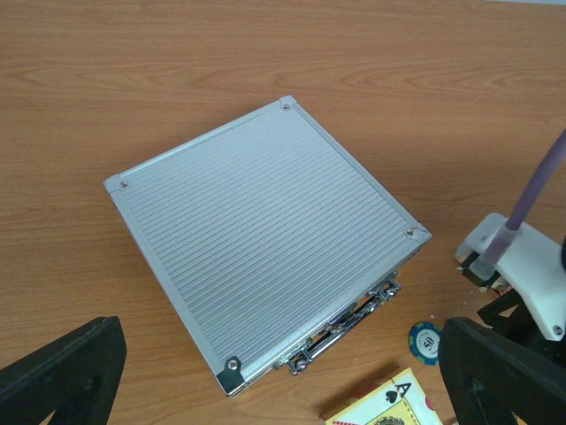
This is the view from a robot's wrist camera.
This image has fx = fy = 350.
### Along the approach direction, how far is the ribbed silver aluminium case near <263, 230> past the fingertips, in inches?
Close to 7.0 inches.

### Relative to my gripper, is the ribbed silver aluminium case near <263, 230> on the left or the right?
That's left.

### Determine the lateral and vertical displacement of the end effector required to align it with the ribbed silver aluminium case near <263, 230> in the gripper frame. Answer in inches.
It's 0.6 inches to the left and 2.3 inches down in the gripper's frame.

